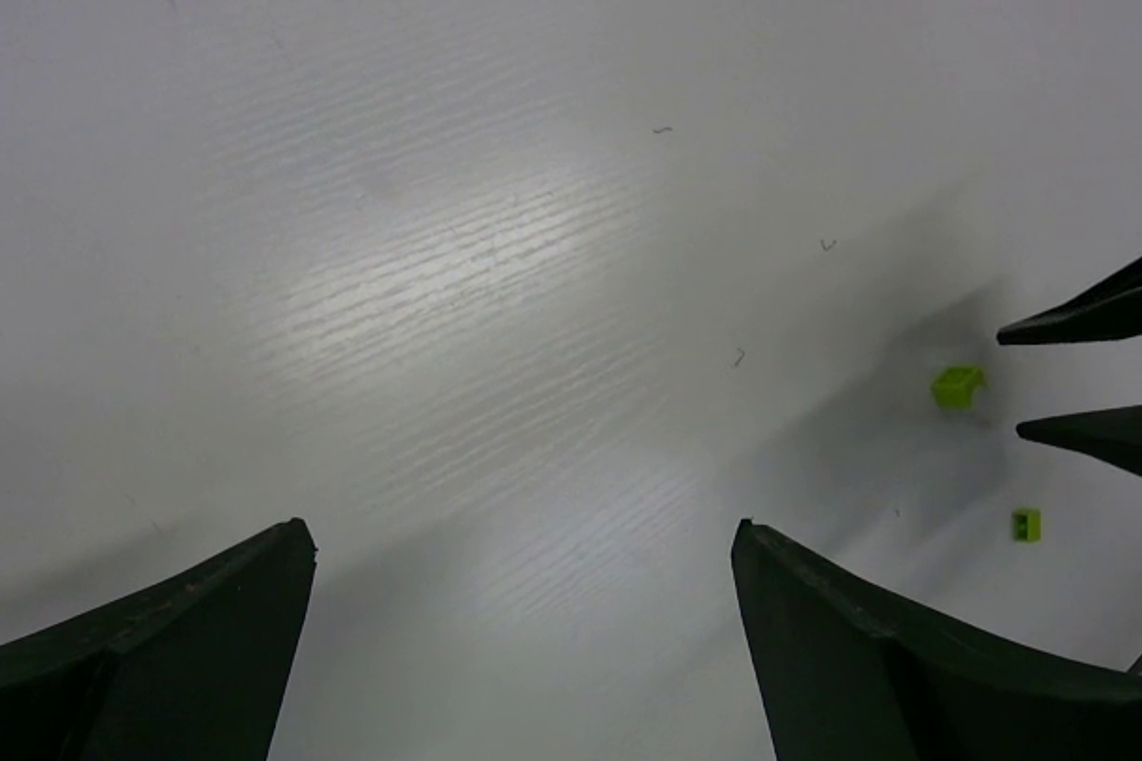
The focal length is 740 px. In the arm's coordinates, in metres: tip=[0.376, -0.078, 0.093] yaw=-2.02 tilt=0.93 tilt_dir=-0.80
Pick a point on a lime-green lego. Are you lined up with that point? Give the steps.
Lime-green lego: pixel (955, 385)
Where the gripper would land, going straight down: (411, 507)
Error right in the image ≈ 0.246 m
Error up in the image ≈ 0.044 m
Image right, in the arm's axes = (cos(yaw), sin(yaw)) = (cos(-2.02), sin(-2.02)) = (-0.434, -0.901)
Image up, in the arm's axes = (-sin(yaw), cos(yaw)) = (0.901, -0.434)
Move = error right × image right + error up × image up = 0.246 × (-0.434, -0.901) + 0.044 × (0.901, -0.434) = (-0.067, -0.241) m
New position = tip + move = (0.376, -0.078) + (-0.067, -0.241) = (0.309, -0.319) m
Distance to move = √((-0.067)² + (-0.241)²) = 0.250 m
Lined up (within 0.02 m)? 0.250 ≥ 0.02, so no
